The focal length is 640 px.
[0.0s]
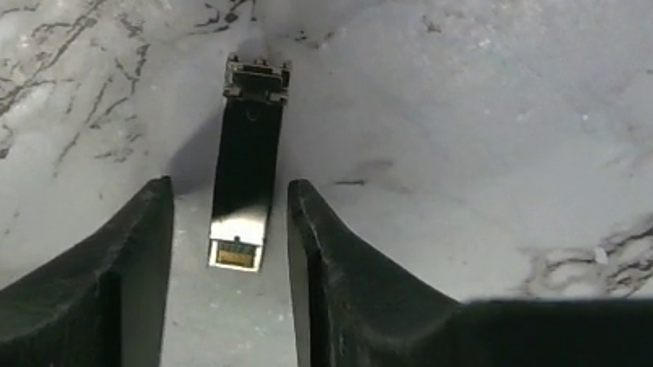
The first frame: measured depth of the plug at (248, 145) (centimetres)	14.4
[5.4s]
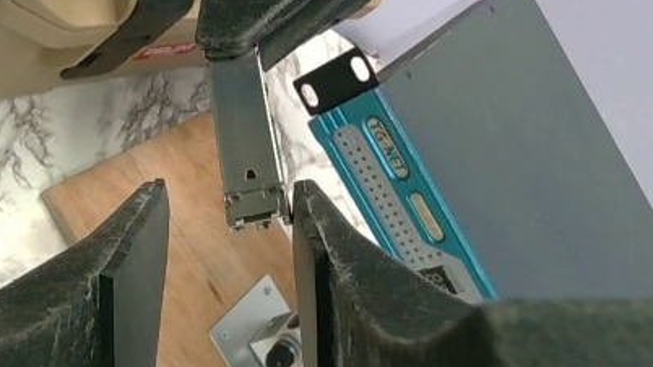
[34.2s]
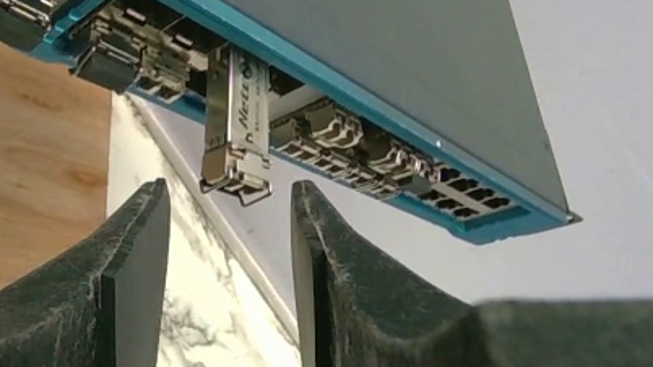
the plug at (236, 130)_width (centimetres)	1.5
